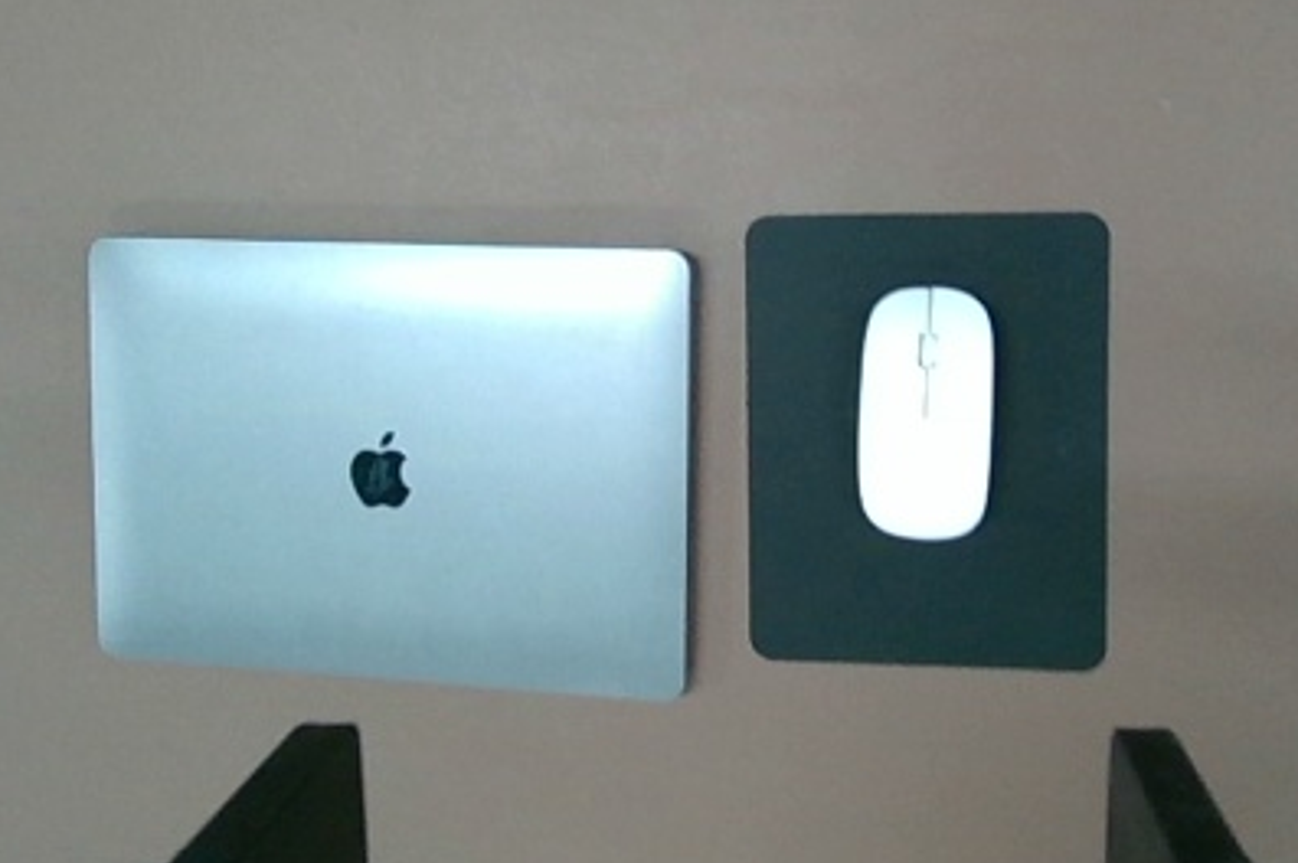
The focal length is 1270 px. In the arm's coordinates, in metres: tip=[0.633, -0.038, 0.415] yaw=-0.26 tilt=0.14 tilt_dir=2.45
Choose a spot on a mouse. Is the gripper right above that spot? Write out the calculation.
Mouse: pixel (923, 416)
Where the gripper would land: (914, 424)
Offset right in the image ≈ 0.005 m
Offset up in the image ≈ 0.004 m
Image right, in the arm's axes = (cos(yaw), sin(yaw)) = (cos(-0.26), sin(-0.26)) = (0.966, -0.257)
Image up, in the arm's axes = (-sin(yaw), cos(yaw)) = (0.257, 0.966)
Move = offset right × image right + offset up × image up = 0.005 × (0.966, -0.257) + 0.004 × (0.257, 0.966) = (0.006, 0.003) m
Target = tip + move = (0.633, -0.038) + (0.006, 0.003) = (0.639, -0.035) m
Length of the move = √(0.006² + 0.003²) = 0.007 m
Lined up (within 0.02 m)? 0.007 < 0.02, so yes
